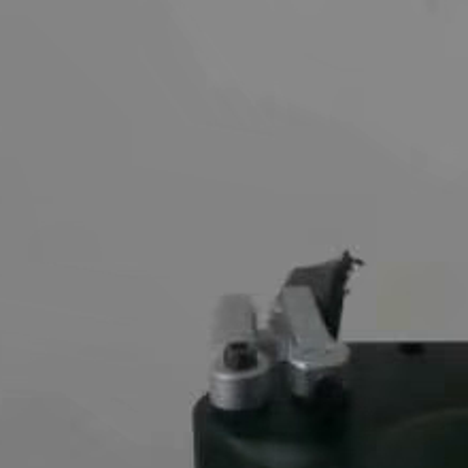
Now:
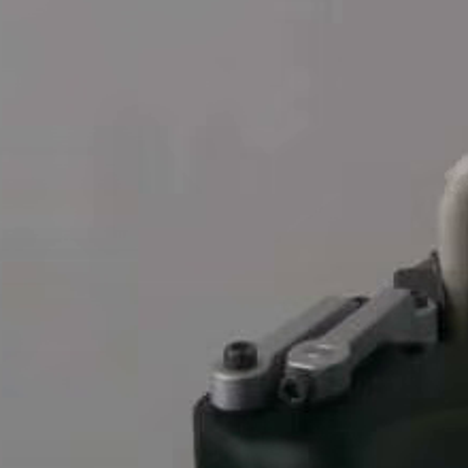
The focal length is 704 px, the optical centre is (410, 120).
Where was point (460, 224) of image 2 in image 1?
moved
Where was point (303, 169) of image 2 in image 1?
out of view
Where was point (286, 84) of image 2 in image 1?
out of view
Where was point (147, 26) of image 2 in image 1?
out of view
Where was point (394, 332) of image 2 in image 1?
moved
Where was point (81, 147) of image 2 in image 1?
out of view
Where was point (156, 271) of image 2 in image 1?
out of view
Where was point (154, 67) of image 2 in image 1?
out of view
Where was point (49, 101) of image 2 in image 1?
out of view
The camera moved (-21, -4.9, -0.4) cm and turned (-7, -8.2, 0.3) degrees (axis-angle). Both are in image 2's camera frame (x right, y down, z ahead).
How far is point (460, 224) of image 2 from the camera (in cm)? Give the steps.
In image 1: it moved, so can't triangulate
Estimated depth ≈ 21.9 cm
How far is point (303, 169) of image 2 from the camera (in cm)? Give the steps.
In image 1: out of view, so can't triangulate
Estimated depth ≈ 57.8 cm
